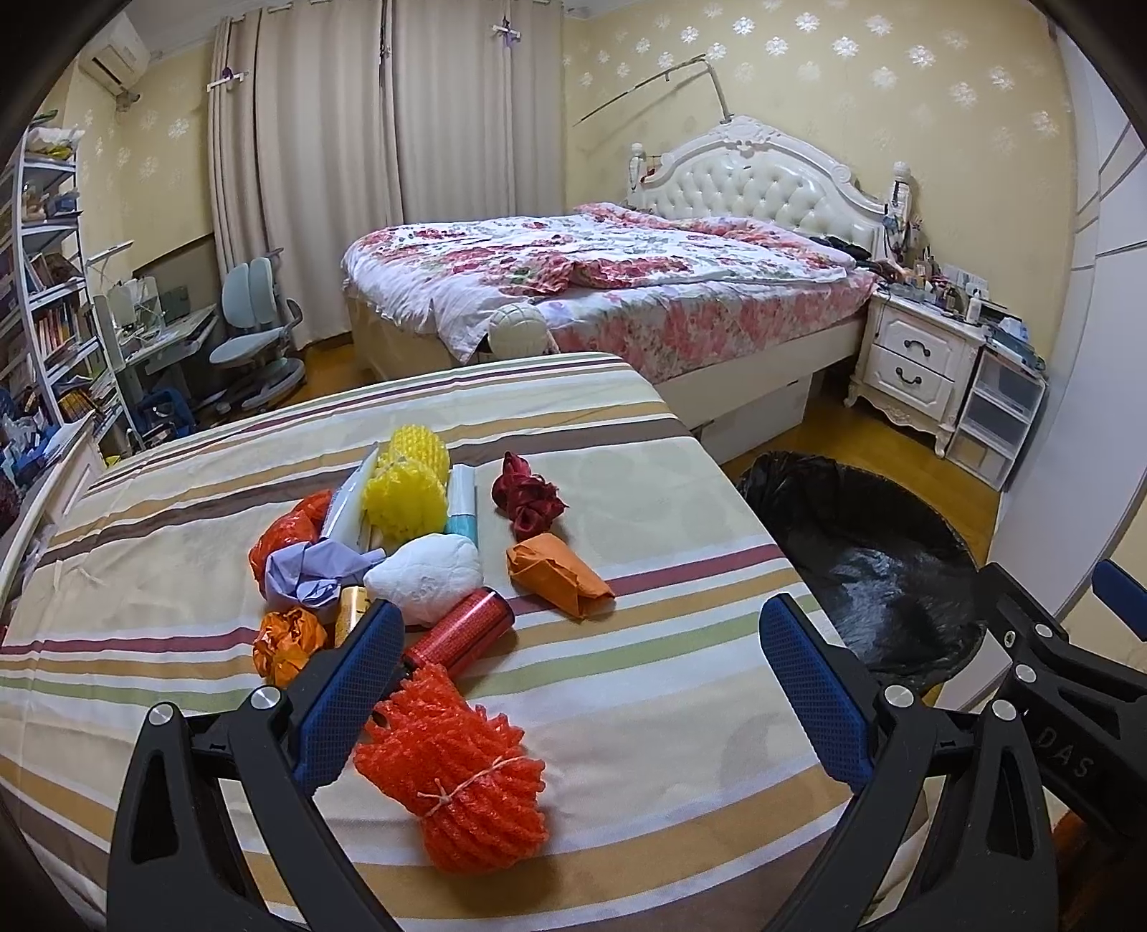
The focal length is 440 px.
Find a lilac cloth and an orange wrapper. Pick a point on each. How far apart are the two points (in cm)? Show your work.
Lilac cloth: pixel (305, 574), depth ~ 18.6 cm
Orange wrapper: pixel (543, 564), depth ~ 20.9 cm
Difference in the image plane ~ 12.0 cm
Depth difference = 20.9 - 18.6 = 2.3 cm
Total distance = sqrt(difference in the image plane**2 + depth difference**2) = sqrt(12.0**2 + 2.3**2) = 12.2 cm
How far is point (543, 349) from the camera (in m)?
0.657
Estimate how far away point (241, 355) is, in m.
1.625
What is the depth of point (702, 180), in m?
2.099
